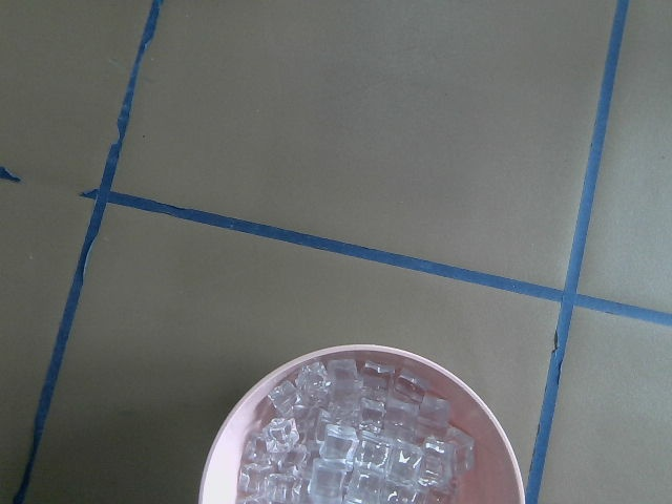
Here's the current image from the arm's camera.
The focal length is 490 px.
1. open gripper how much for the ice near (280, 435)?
2 centimetres
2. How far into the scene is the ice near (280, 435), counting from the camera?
Its depth is about 35 centimetres.
